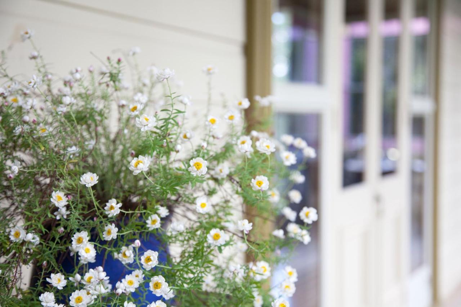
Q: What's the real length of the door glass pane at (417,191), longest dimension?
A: about 2.3 ft
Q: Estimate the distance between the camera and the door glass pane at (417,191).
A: about 11.2 ft
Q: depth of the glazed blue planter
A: about 4.7 ft
